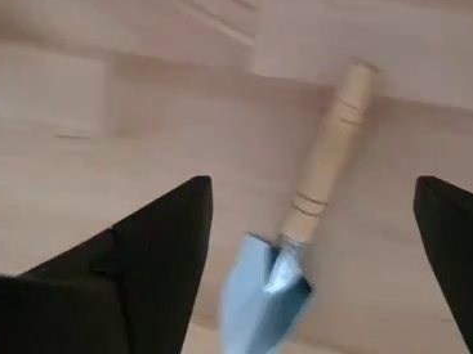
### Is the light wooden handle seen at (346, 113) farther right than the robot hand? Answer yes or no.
Yes.

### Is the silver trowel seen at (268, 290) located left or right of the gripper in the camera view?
Left.

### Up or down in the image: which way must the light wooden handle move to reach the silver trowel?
Down.

